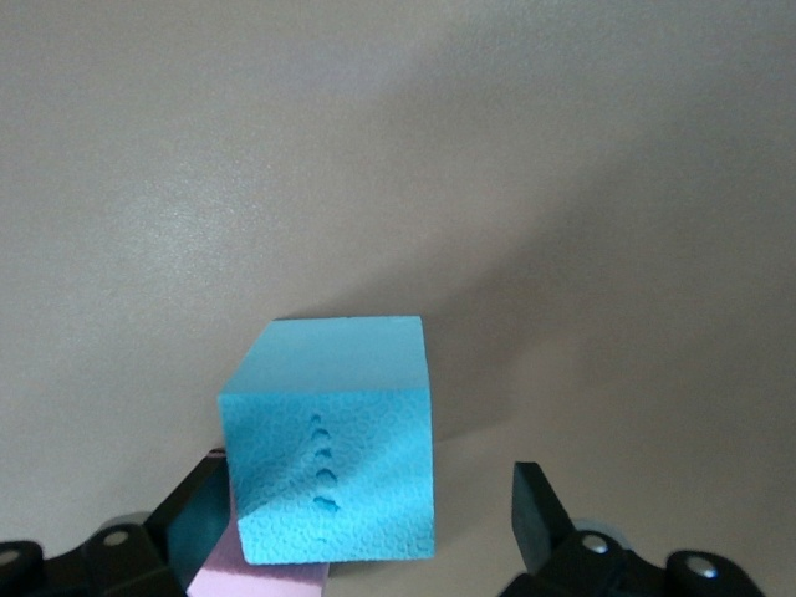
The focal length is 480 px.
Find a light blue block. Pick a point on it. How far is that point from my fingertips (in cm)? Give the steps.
Where the fingertips would meet: at (371, 486), depth ~ 16.4 cm
Light blue block: at (325, 404), depth ~ 13.1 cm
Ahead = object depth - fingertip depth = 13.1 - 16.4 = -3.3 cm
Right of the fingertips ~ -1.1 cm
Down from the fingertips ~ -3.5 cm
Total distance = sqrt(ahead**2 + right**2 + down**2) = sqrt((-3.3)**2 + (-1.1)**2 + (-3.5)**2) = 4.9 cm
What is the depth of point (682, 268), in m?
0.184
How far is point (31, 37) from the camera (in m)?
0.161
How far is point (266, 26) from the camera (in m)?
0.160
